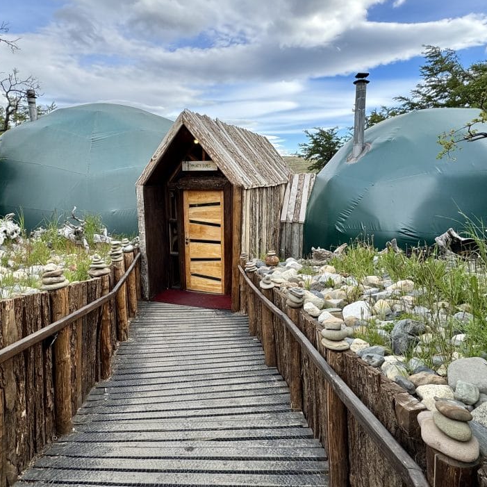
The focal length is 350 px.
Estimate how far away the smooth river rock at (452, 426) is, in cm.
126.8
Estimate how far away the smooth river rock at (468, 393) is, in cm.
180.8
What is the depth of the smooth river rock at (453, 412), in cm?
128.1
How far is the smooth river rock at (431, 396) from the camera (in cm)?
187.4
